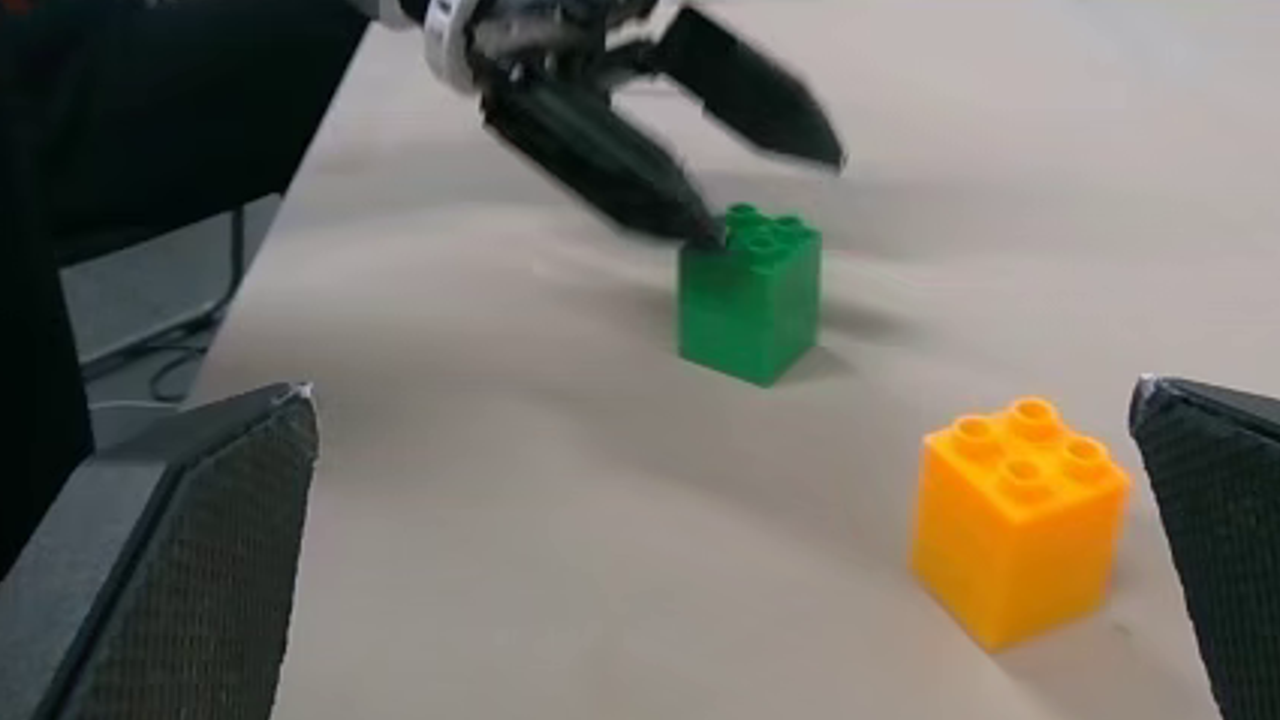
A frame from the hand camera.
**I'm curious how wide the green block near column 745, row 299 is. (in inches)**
Side to side, the width of the green block near column 745, row 299 is about 1.5 inches.

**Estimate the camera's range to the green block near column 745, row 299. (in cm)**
The distance between the lens and the green block near column 745, row 299 is 31.5 centimetres.

